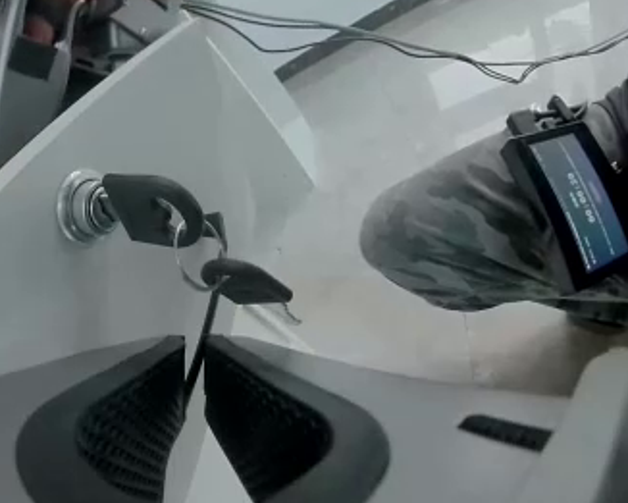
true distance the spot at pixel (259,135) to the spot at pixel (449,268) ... 655 mm
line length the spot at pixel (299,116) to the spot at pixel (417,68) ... 498 mm
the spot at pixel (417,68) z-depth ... 1020 mm
